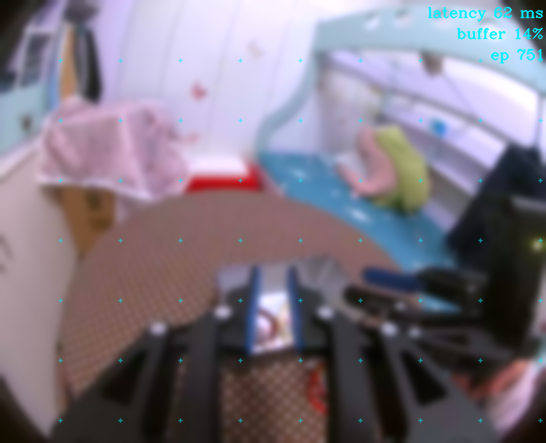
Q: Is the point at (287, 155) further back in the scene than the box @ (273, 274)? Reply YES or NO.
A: YES.
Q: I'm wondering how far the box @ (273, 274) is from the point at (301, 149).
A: 162.9 centimetres.
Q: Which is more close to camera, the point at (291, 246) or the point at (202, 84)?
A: The point at (291, 246).
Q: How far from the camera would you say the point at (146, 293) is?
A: 21.7 centimetres.
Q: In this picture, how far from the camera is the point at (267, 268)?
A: 22.1 centimetres.
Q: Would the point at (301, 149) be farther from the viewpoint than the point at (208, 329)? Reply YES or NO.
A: YES.
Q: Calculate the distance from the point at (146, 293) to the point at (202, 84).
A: 142.2 centimetres.
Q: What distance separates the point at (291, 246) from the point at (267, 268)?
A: 13.8 centimetres.
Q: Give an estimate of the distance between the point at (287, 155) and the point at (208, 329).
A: 169.9 centimetres.
